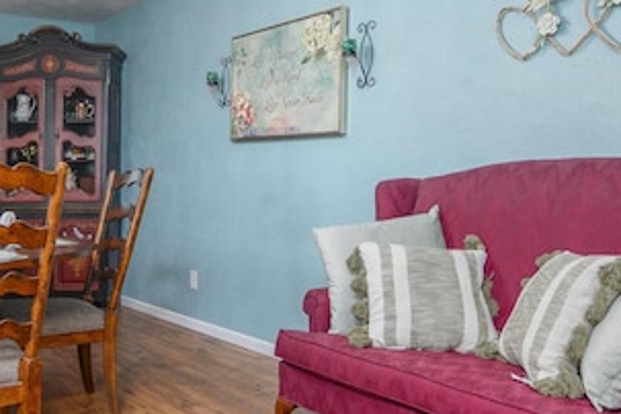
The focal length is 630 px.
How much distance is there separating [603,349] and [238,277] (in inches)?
93.0

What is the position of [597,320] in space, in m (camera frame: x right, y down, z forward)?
(0.74, 0.29, 1.83)

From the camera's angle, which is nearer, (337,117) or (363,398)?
(363,398)

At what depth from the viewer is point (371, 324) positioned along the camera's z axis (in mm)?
2171

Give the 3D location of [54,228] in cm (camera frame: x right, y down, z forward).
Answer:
(-72, 6, 168)

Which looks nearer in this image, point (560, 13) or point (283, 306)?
point (560, 13)

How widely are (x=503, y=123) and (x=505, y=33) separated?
35 centimetres

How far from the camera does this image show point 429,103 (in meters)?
2.78

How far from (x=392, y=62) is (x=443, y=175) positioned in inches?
22.8

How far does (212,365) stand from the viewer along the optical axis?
3.35m

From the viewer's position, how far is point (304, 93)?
10.8ft

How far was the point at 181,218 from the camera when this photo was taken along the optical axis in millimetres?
4289

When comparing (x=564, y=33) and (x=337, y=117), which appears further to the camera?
(x=337, y=117)

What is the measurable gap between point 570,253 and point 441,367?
1.83ft

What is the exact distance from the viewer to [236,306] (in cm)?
379

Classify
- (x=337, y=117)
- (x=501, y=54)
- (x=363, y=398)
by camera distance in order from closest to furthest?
(x=363, y=398) → (x=501, y=54) → (x=337, y=117)

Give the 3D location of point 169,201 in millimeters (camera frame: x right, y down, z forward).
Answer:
(-1024, -41, 4404)

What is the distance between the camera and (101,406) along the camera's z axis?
2.67m

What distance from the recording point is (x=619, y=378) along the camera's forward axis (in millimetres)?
1695

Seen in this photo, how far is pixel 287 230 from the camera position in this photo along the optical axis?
3.46 metres

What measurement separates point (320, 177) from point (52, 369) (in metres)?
1.70

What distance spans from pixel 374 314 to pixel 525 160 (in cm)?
83

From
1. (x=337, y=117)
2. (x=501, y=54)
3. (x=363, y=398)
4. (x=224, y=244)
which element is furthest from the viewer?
(x=224, y=244)
